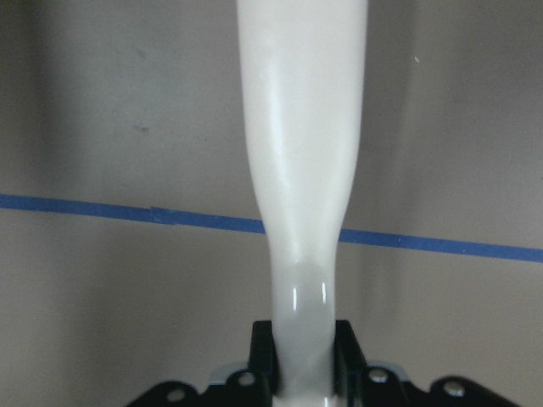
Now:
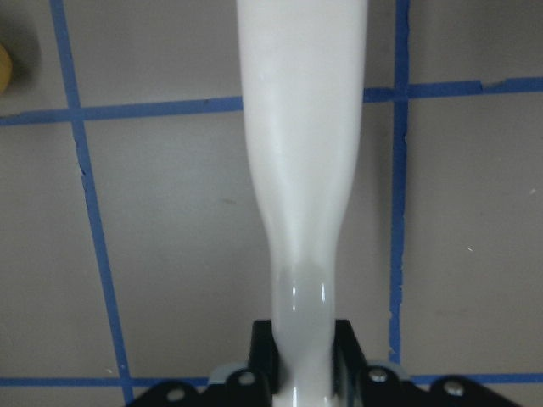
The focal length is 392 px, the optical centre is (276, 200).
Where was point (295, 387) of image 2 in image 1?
moved
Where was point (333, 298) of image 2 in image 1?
moved
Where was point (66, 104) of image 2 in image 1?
out of view
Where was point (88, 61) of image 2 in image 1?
out of view
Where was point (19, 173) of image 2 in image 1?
out of view
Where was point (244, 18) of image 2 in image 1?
moved
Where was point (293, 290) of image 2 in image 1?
moved
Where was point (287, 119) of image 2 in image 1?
moved
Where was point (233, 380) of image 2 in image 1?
on the gripper
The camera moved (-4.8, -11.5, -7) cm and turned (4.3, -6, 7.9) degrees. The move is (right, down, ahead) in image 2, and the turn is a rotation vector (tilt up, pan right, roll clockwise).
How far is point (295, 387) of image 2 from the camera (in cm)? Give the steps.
Same point in image 1: it moved, so can't triangulate
Depth ≈ 14.0 cm
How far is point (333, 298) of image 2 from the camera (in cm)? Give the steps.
Same point in image 1: it moved, so can't triangulate
Depth ≈ 14.5 cm
